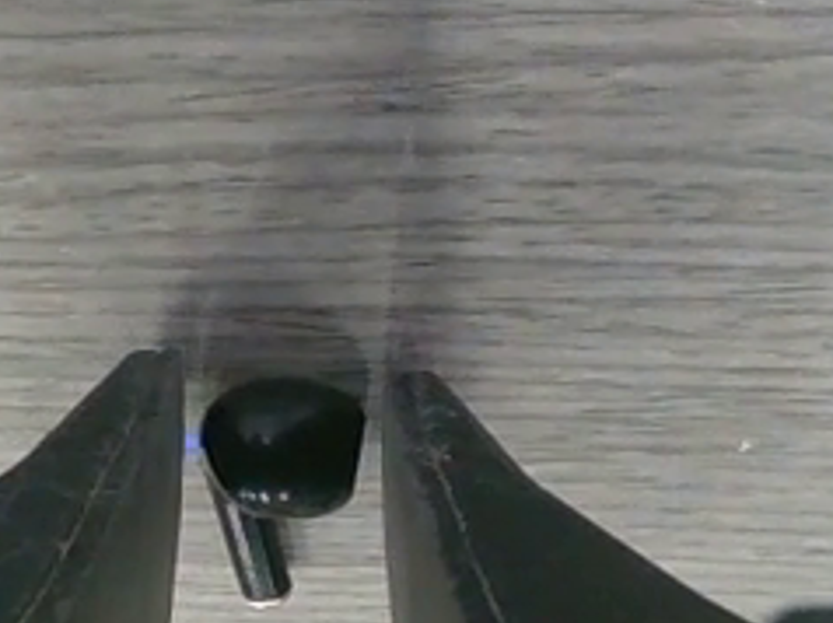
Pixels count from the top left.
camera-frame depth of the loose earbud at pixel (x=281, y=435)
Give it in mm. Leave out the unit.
147
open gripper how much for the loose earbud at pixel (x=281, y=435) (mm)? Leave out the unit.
15
